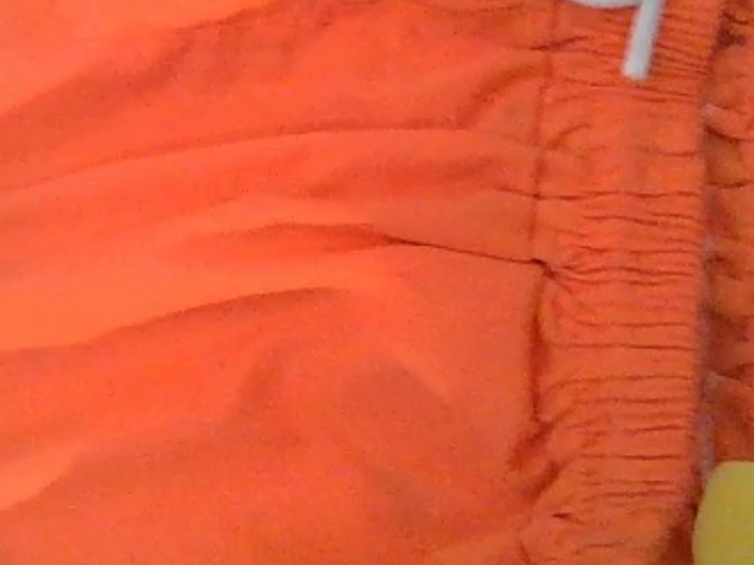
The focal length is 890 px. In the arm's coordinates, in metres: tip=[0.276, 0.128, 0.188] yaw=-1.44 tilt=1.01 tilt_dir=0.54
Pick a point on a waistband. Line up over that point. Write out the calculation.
Waistband: pixel (652, 295)
Spot straight below the gripper: (582, 543)
Error right in the image ≈ 0.022 m
Error up in the image ≈ 0.058 m
Image right, in the arm's axes = (cos(yaw), sin(yaw)) = (cos(-1.44), sin(-1.44)) = (0.130, -0.991)
Image up, in the arm's axes = (-sin(yaw), cos(yaw)) = (0.991, 0.130)
Move = error right · image right + error up · image up = 0.022 · (0.130, -0.991) + 0.058 · (0.991, 0.130) = (0.060, -0.014) m
Goal = tip + move = (0.276, 0.128) + (0.060, -0.014) = (0.336, 0.114) m
Length of the move = √(0.060² + (-0.014)²) = 0.062 m
Lined up already (within 0.02 m)? 0.062 ≥ 0.02, so no
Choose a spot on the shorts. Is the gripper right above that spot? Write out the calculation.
Shorts: pixel (265, 272)
Spot straight below the gripper: (582, 543)
Error right in the image ≈ -0.079 m
Error up in the image ≈ 0.076 m
Image right, in the arm's axes = (cos(yaw), sin(yaw)) = (cos(-1.44), sin(-1.44)) = (0.130, -0.991)
Image up, in the arm's axes = (-sin(yaw), cos(yaw)) = (0.991, 0.130)
Move = error right · image right + error up · image up = -0.079 · (0.130, -0.991) + 0.076 · (0.991, 0.130) = (0.065, 0.088) m
Goal = tip + move = (0.276, 0.128) + (0.065, 0.088) = (0.341, 0.216) m
Length of the move = √(0.065² + 0.088²) = 0.109 m
Lined up (within 0.02 m)? 0.109 ≥ 0.02, so no
